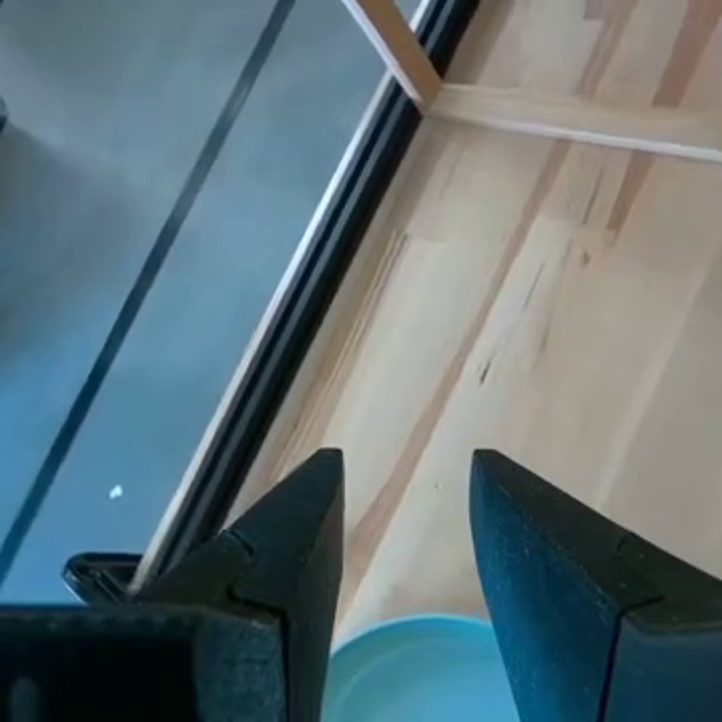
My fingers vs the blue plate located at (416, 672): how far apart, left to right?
From here, 1.7 centimeters right.
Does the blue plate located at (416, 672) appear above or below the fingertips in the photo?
The blue plate located at (416, 672) appears below the fingertips in the photo.
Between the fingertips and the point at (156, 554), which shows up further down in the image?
In the image, the point at (156, 554) appears further down.
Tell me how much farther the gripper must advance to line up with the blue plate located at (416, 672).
Estimated 13.4 centimeters.
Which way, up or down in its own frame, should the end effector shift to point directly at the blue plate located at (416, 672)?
Move the gripper down.
